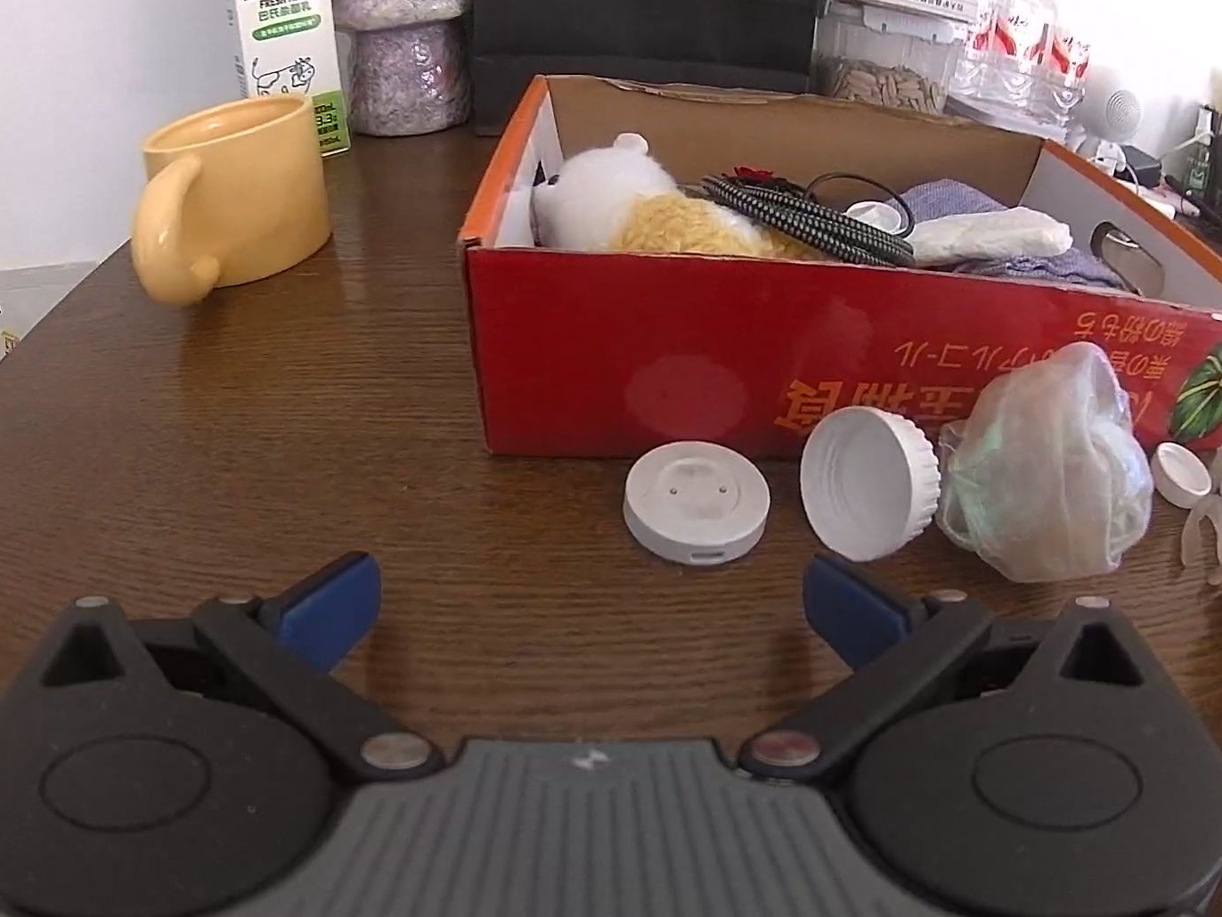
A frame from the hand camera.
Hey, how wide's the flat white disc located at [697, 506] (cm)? 4.0 cm
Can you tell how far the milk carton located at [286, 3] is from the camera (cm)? 37.8 cm
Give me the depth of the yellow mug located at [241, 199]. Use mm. 272 mm
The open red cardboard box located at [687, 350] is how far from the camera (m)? 0.175 m
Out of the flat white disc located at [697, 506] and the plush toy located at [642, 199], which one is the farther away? The plush toy
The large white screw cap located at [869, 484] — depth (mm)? 161 mm
